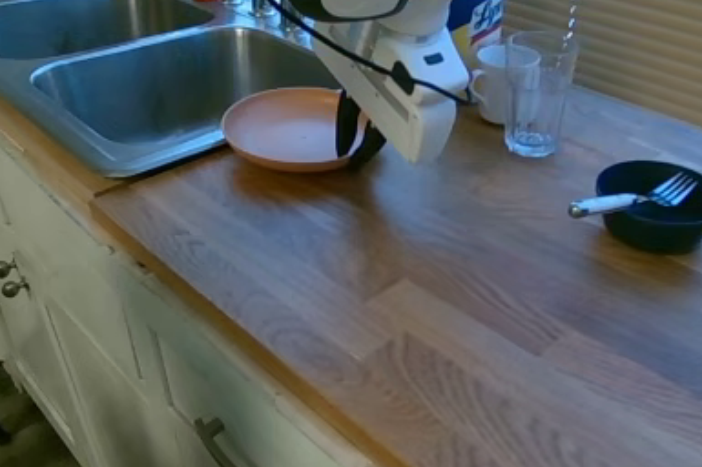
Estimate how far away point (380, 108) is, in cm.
71.0
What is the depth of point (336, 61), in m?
0.745
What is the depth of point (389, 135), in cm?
71.2
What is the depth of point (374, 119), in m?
0.723
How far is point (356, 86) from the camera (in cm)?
73.0
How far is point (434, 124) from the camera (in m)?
0.660
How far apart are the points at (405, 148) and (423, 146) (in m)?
0.032
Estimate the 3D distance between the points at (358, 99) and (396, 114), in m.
0.061
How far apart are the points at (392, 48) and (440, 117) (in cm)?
7.7
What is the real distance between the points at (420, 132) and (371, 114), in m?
0.083
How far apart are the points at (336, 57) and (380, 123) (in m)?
0.088
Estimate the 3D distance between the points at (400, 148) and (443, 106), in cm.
6.7
